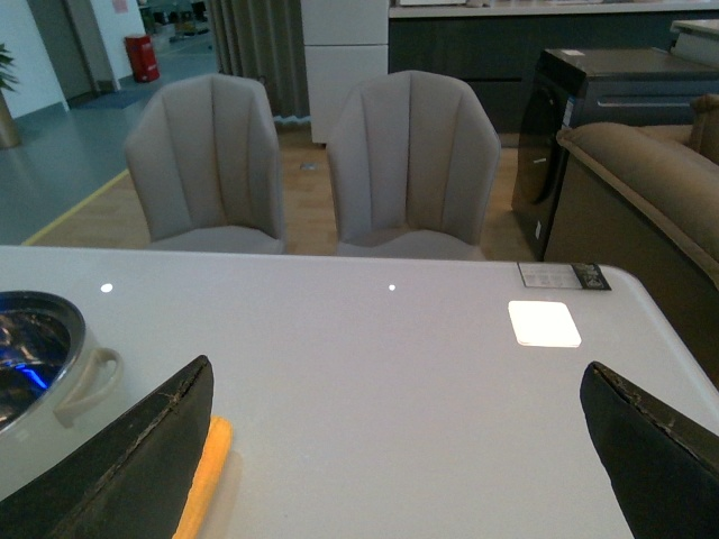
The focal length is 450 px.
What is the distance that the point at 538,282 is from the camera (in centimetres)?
74.3

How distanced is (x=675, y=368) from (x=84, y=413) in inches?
27.07

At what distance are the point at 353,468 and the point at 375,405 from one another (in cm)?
8.8

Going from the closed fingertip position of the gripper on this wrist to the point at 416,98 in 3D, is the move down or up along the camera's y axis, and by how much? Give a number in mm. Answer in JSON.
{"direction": "up", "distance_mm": 480}

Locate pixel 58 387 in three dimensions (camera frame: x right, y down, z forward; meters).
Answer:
(-0.251, 0.095, 0.371)

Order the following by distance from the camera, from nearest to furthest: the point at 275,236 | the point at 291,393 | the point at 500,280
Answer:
the point at 291,393 → the point at 500,280 → the point at 275,236

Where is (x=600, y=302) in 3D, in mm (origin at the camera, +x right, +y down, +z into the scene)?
(380, 44, 701)

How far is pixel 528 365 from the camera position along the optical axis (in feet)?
1.939

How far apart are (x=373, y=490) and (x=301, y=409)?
0.132 m

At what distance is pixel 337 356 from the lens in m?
0.610

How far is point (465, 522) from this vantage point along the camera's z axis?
417mm

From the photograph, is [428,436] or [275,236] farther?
[275,236]

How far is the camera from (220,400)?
1.766ft

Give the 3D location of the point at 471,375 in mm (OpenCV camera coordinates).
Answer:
(144, 130, 577)

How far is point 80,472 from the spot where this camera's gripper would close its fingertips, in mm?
61

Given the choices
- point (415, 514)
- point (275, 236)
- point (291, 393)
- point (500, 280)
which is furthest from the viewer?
point (275, 236)

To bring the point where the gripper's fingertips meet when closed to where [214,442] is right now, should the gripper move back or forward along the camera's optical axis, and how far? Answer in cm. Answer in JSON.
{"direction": "forward", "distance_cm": 34.2}

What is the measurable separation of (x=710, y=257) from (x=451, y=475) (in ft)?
2.918

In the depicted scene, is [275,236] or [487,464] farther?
[275,236]

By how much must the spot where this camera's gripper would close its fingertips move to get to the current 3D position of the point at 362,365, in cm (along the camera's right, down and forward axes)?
(-0.4, 9.8, 49.4)

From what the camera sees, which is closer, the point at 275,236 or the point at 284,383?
the point at 284,383

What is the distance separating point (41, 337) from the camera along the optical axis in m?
0.475

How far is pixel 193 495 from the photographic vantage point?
1.294 feet

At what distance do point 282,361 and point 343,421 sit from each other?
133mm

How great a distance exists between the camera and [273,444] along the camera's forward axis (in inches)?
19.10

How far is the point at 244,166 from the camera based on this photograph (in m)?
1.285

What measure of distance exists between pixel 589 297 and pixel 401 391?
369 mm
